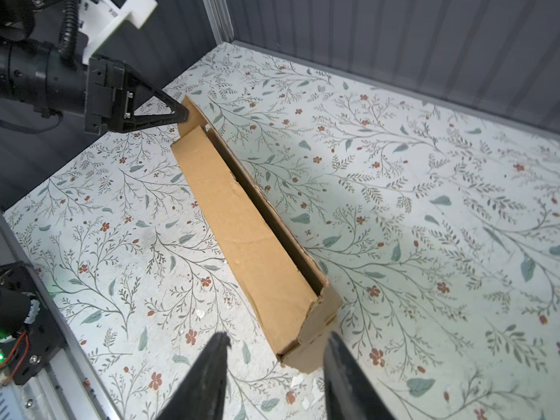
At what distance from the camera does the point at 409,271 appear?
14.6 inches
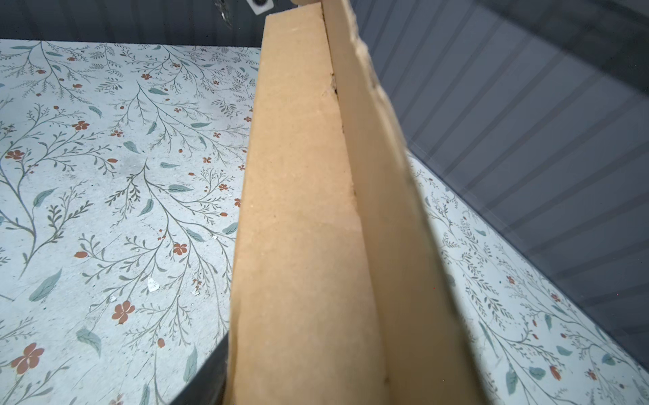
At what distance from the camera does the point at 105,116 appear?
14.1 inches
